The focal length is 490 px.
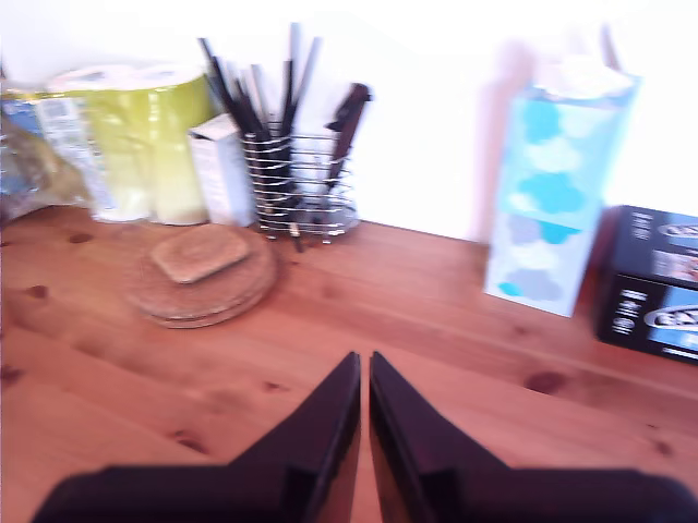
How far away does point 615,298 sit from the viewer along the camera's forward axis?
0.502 metres

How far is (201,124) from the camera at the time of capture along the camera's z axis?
2.342 feet

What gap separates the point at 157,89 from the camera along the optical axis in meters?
0.656

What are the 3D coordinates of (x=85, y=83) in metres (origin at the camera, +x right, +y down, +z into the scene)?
(-0.372, -0.249, 0.681)

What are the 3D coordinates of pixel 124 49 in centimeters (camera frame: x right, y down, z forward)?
(-36.3, -33.7, 77.7)

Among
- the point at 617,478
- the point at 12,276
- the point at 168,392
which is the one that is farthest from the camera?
the point at 12,276

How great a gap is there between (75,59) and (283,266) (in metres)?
0.532

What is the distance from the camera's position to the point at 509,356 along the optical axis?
524 mm

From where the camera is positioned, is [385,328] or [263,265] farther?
[263,265]

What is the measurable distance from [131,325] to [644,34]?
2.098 ft

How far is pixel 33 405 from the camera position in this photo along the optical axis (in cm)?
50.2

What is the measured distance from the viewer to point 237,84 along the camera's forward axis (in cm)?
60.2

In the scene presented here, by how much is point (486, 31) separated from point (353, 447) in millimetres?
547

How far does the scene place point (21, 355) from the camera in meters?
0.561

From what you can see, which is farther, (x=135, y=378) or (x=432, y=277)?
(x=432, y=277)

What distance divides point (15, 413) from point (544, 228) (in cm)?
57.1

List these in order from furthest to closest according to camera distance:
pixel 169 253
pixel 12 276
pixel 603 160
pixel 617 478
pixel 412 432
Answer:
pixel 12 276, pixel 169 253, pixel 603 160, pixel 412 432, pixel 617 478

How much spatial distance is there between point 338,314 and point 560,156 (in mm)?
296

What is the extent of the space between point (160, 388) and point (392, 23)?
485 millimetres

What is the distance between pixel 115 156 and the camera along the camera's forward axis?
71.2 centimetres

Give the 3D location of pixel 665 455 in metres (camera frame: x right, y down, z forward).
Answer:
(0.265, 0.164, 0.423)

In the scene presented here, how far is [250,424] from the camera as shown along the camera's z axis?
0.471 m
